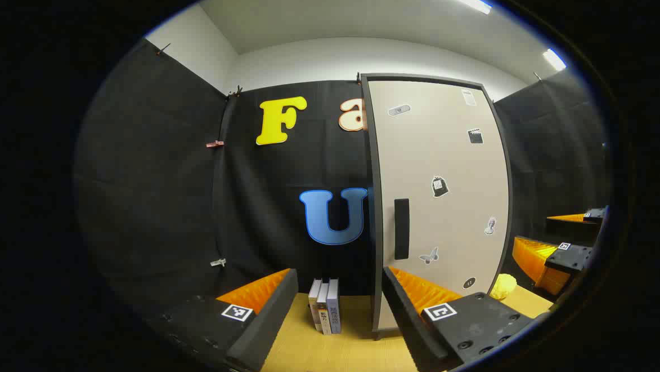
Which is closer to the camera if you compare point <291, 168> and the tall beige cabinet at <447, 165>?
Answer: The tall beige cabinet at <447, 165>
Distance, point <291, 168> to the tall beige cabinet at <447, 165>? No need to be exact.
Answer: 71cm
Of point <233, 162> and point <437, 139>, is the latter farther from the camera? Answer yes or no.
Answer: No
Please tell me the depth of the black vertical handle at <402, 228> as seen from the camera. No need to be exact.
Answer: 33cm
